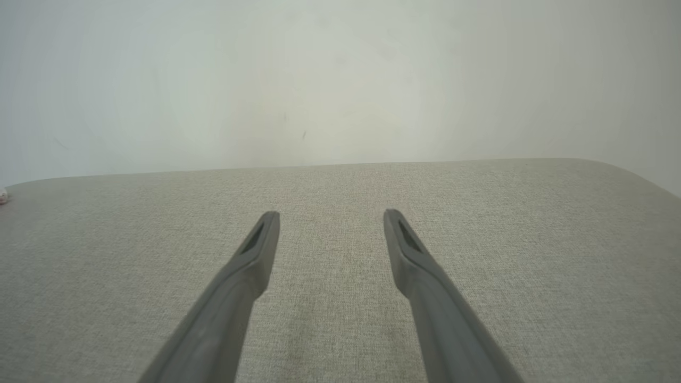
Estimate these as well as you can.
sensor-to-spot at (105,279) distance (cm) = 19.2
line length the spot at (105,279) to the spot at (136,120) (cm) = 48.5
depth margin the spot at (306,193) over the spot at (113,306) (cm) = 11.5
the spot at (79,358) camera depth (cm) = 14.5
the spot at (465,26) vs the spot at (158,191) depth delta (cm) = 8.9
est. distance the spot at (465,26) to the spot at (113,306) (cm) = 55.9
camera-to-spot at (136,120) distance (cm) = 52.9
